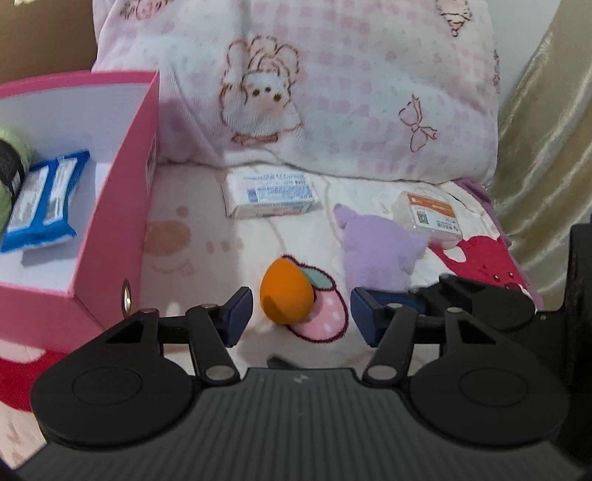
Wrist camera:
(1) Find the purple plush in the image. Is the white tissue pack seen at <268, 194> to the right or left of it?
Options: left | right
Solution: left
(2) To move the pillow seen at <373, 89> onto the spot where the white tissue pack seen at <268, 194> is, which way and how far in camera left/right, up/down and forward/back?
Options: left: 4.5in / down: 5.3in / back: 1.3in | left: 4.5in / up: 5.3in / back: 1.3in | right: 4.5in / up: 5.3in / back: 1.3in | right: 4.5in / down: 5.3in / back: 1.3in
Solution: left: 4.5in / down: 5.3in / back: 1.3in
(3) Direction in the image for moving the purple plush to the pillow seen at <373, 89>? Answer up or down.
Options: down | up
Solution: up
